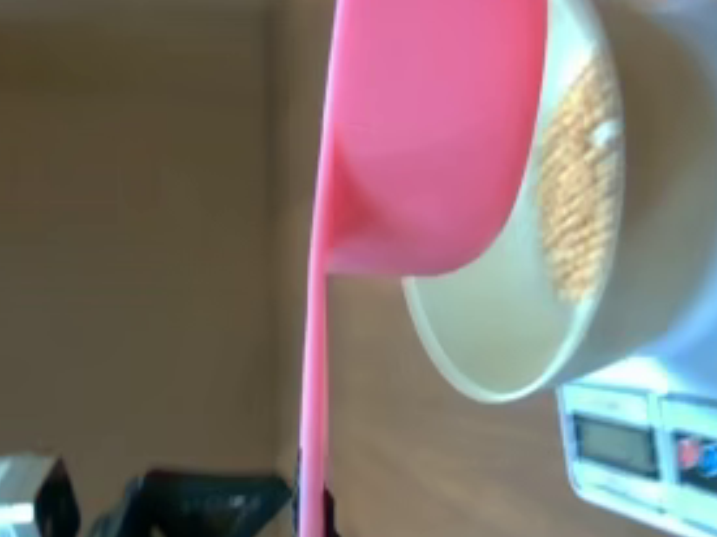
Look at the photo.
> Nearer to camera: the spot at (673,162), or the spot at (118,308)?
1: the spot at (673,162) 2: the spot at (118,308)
1
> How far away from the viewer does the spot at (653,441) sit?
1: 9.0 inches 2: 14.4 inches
2
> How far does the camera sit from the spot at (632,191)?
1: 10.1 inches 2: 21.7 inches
1
